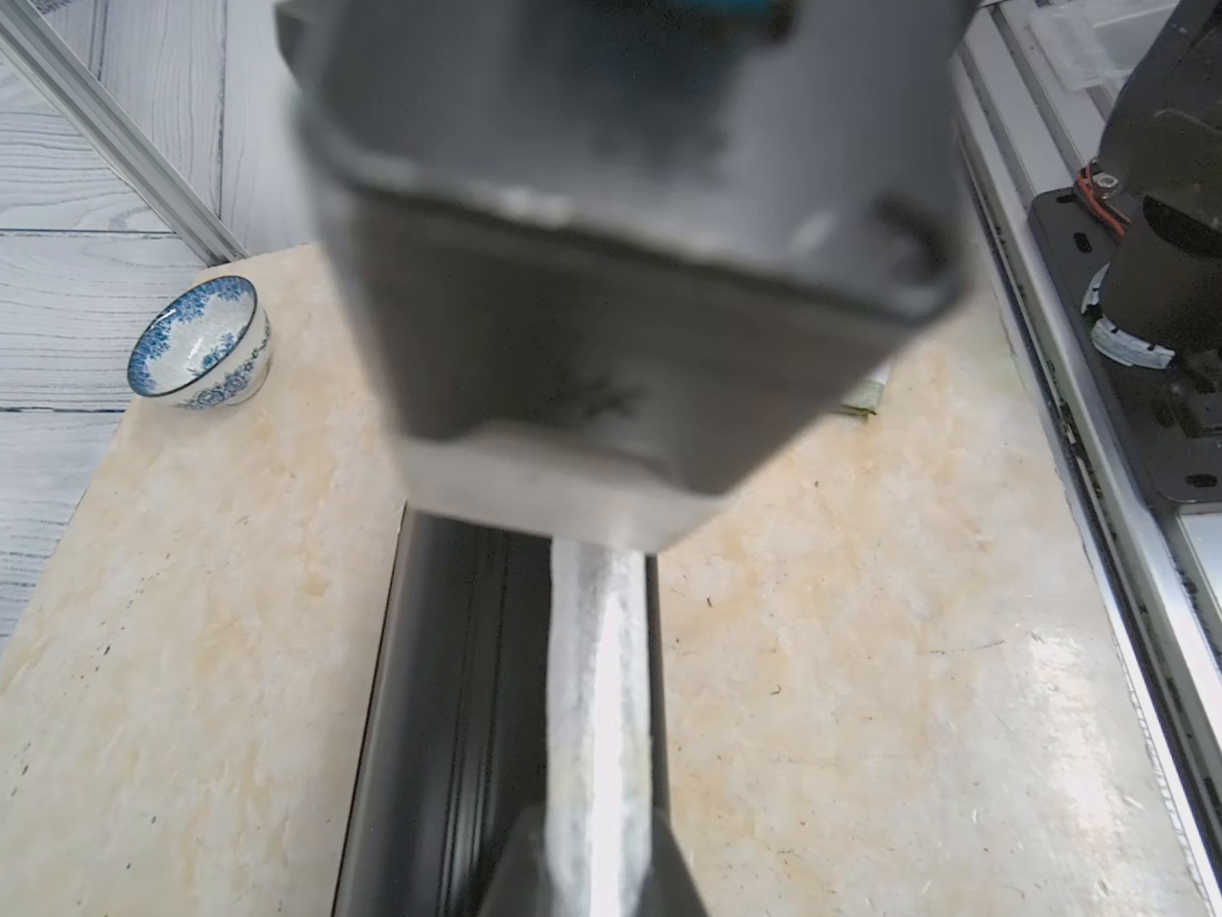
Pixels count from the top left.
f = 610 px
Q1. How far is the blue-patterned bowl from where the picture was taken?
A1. roughly 50.9cm

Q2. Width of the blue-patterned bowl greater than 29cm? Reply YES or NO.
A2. NO

